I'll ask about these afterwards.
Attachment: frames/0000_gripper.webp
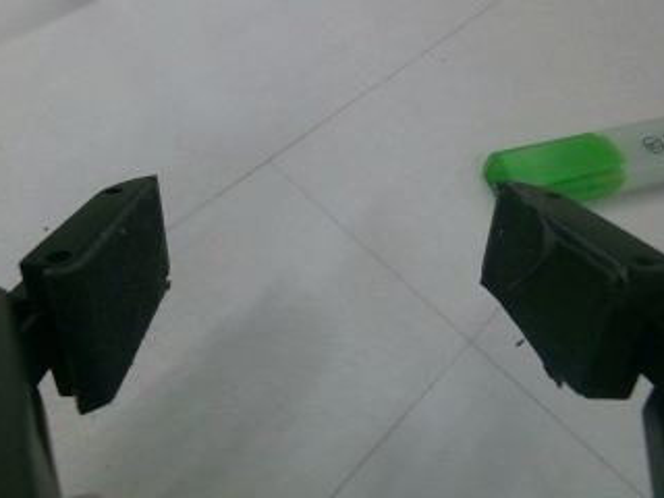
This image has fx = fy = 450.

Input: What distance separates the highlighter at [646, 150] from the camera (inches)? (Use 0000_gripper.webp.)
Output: About 6.5 in.
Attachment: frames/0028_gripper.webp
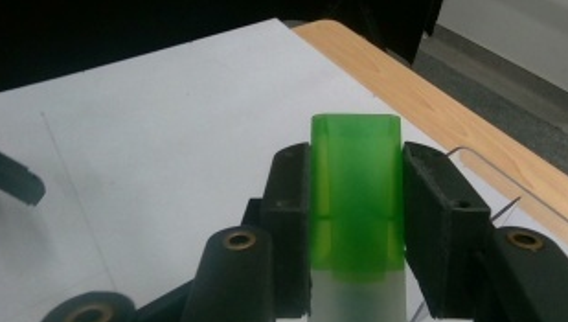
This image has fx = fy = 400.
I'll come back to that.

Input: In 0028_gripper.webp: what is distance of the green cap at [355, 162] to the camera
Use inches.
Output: About 3.4 in.
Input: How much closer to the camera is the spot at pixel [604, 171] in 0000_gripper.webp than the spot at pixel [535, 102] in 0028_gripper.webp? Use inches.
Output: 51.7 in.
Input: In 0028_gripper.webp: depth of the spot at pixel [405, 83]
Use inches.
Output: About 18.9 in.
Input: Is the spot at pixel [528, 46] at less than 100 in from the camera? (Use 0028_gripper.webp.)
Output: Yes.
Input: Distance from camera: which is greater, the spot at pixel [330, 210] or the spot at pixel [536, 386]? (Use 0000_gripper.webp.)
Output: The spot at pixel [330, 210].
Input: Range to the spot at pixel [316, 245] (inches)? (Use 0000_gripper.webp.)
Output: About 5.9 in.
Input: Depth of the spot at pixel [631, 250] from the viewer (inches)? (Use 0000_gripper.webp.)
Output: About 3.1 in.
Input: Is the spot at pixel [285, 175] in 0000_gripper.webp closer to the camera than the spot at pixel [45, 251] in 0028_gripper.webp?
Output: Yes.
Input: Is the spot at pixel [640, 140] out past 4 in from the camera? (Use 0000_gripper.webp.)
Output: Yes.
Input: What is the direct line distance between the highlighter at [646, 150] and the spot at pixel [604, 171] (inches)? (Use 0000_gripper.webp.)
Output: About 0.8 in.
